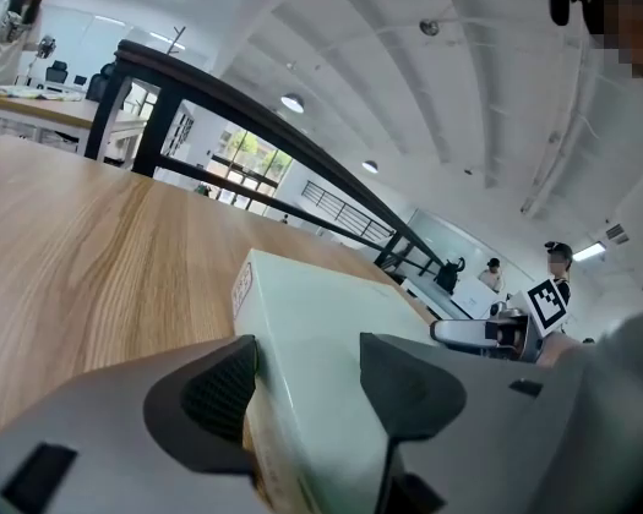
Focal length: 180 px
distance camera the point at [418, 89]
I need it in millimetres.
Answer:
about 2740 millimetres
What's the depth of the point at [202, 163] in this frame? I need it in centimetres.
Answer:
about 584.0 centimetres
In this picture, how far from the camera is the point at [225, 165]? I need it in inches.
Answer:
about 265.6 inches
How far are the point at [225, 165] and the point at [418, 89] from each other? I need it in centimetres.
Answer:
about 728.3 centimetres
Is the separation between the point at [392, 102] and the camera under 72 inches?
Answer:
no
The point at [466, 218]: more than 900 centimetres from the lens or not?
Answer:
no
